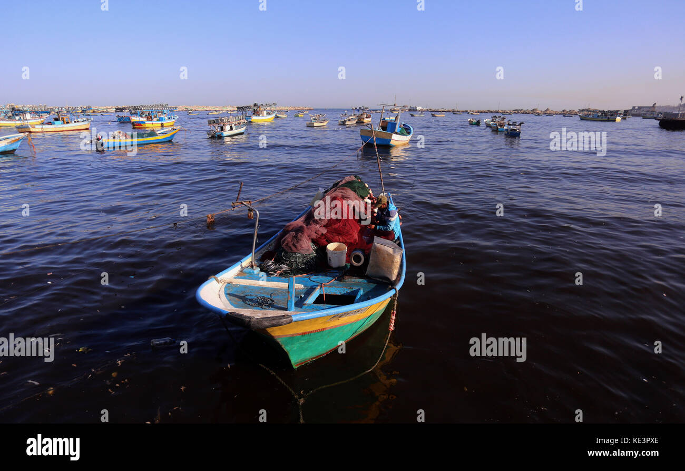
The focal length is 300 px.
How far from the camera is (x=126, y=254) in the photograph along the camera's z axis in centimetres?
1083

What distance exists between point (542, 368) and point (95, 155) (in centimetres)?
4271

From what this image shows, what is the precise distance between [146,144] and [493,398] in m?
46.2

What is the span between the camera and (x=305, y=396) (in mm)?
5754

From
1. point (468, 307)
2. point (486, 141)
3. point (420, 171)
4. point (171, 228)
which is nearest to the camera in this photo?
point (468, 307)

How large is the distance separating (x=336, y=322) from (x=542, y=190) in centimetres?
1924

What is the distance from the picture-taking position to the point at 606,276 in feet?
31.0

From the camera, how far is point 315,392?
19.2ft

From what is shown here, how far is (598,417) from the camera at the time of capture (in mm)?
5359

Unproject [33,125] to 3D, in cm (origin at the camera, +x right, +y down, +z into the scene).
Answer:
(-5220, -1854, 5028)

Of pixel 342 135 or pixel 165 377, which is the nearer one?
pixel 165 377

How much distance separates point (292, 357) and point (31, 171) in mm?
32403

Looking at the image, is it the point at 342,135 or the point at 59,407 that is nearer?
the point at 59,407

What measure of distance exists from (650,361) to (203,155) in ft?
121

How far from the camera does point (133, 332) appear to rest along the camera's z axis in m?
7.18

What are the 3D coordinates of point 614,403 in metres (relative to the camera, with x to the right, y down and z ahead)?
(5.11, 3.16, 5.58)

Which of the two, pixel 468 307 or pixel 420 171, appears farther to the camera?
pixel 420 171

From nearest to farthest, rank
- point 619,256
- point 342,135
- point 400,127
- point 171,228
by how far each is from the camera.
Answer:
point 619,256, point 171,228, point 400,127, point 342,135

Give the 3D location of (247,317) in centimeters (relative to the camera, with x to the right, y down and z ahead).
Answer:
(-163, 142, 512)

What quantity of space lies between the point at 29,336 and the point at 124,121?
90761 mm

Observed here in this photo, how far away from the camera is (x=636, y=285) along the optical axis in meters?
8.94

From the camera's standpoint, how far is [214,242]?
12.1 metres

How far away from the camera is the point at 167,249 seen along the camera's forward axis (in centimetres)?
1130
